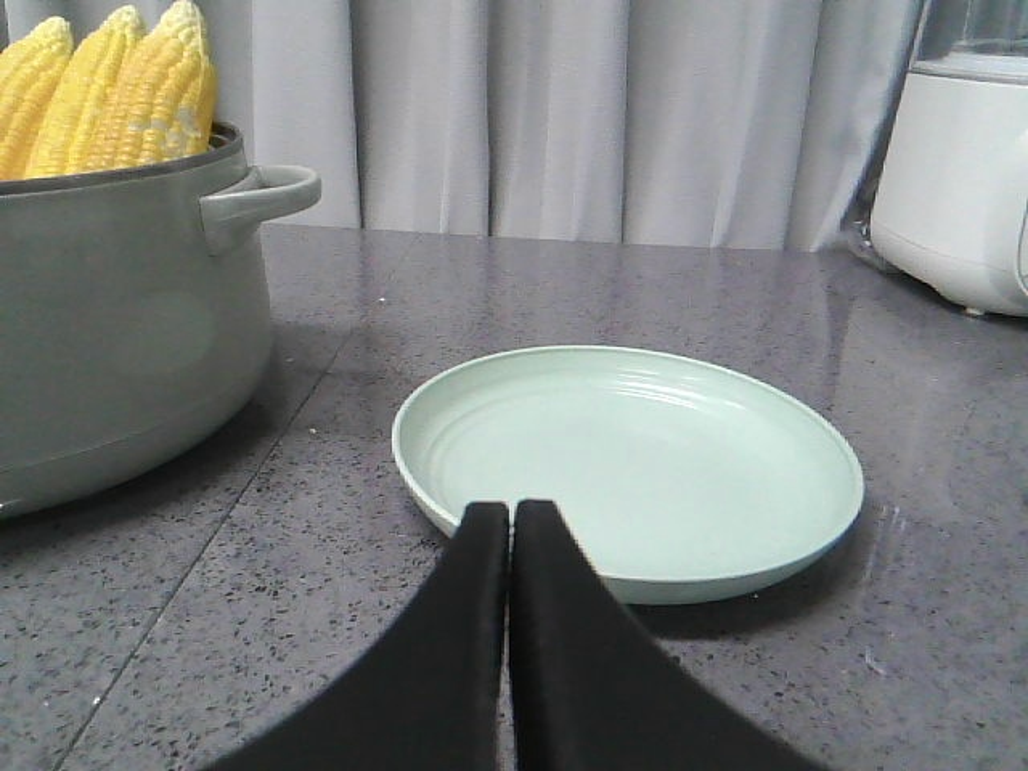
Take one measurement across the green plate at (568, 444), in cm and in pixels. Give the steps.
Physical span ≈ 19.5 cm
Edges: (418, 387), (834, 545)
Span in the image = √((834 − 418)² + (545 − 387)²) = 445 px
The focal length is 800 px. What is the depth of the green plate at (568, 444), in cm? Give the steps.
Depth = focal length × physical span ÷ span in the image = 800 × 19.5 ÷ 445 = 35.1 cm
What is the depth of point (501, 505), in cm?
11.5
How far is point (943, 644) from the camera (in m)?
0.278
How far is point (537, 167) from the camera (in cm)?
75.9
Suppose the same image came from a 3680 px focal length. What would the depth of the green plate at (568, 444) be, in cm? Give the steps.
Depth = focal length × physical span ÷ span in the image = 3680 × 19.5 ÷ 445 = 161.3 cm
